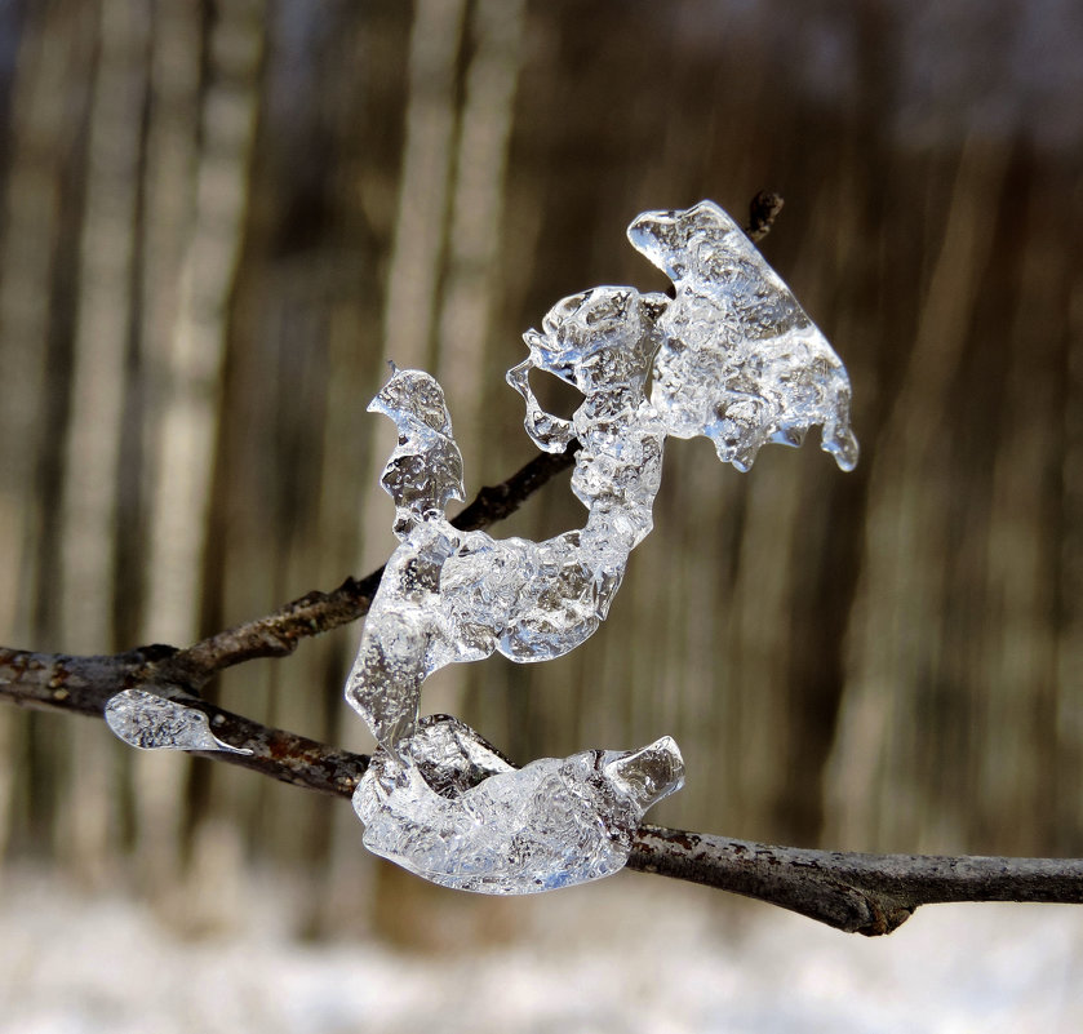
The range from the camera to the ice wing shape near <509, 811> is 163 millimetres.
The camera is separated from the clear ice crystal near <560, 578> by 170 millimetres.
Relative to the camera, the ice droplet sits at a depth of 158 millimetres.
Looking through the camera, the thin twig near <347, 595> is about 163 millimetres away.
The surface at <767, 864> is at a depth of 150 millimetres.
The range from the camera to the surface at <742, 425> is 174 millimetres.
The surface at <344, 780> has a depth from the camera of 155 millimetres.
